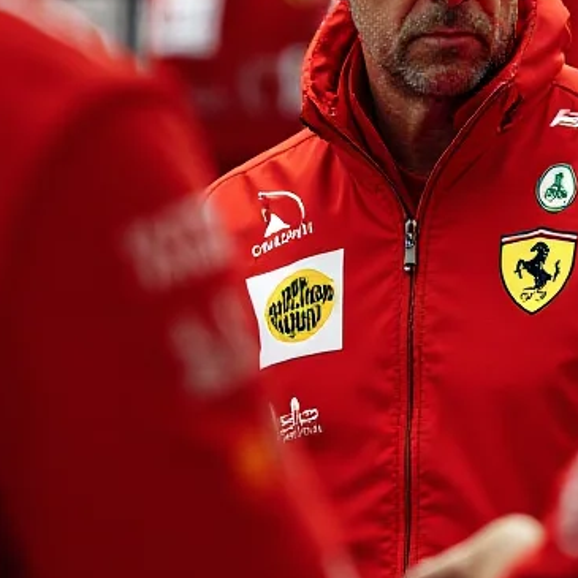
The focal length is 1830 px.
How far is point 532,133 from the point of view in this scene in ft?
7.78

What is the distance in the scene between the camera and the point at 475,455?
87.0 inches

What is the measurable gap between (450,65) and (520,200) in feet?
0.77

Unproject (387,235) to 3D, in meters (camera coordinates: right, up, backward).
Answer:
(0.13, 0.07, -2.34)

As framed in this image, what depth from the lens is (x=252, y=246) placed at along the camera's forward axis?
2.47 meters

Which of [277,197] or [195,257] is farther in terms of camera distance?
[277,197]

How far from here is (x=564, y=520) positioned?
4.16 ft

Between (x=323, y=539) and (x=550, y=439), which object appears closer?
(x=323, y=539)

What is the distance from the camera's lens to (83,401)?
112 centimetres

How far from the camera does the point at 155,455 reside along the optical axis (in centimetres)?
113

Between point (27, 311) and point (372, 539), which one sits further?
point (372, 539)

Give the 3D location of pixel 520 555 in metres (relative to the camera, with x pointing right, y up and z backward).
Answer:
(0.18, -0.20, -1.40)

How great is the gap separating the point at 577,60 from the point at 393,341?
22.0 ft

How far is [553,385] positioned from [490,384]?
0.08m

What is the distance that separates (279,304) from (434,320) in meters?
0.23

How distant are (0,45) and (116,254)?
15 cm

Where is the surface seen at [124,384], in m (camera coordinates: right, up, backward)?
(-0.10, -0.06, -1.13)

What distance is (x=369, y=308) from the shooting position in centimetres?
230

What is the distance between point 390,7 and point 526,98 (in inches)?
10.6

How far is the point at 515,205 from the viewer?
232cm

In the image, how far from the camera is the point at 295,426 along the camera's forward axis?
7.57 ft
